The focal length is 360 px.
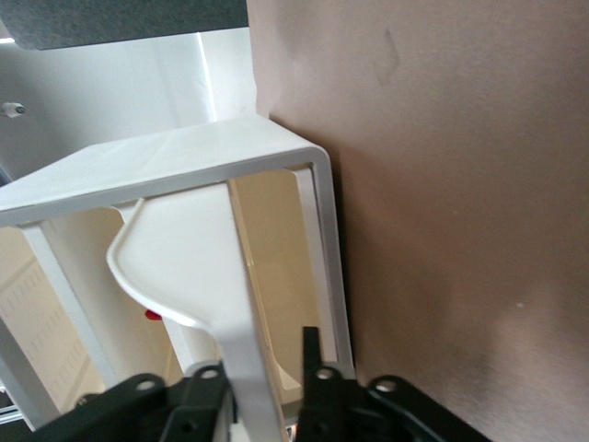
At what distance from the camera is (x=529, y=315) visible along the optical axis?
114 millimetres

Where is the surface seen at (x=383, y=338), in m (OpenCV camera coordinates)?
(0.063, 0.083, 0.260)

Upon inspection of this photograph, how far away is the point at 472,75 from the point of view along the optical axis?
11.9 centimetres

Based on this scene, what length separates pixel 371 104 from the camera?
0.201m

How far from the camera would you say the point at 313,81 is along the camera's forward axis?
30.4cm

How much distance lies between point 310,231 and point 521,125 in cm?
20.7

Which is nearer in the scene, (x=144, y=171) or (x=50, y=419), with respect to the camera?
(x=144, y=171)

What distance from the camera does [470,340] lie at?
15.0cm

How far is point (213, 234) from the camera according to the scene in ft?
0.590

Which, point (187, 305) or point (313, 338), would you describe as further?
point (313, 338)

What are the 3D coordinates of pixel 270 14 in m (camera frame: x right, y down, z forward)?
(-0.032, -0.247, 0.415)

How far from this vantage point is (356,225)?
268 millimetres

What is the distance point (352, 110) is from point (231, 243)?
0.408 feet

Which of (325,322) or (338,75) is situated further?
(325,322)

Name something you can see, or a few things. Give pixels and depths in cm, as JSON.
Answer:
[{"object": "wall", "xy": [442, 184], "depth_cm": 14.9}]

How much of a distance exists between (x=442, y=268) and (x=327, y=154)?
0.142 meters

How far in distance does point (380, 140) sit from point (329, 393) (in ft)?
0.458

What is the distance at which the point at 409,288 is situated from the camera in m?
0.199
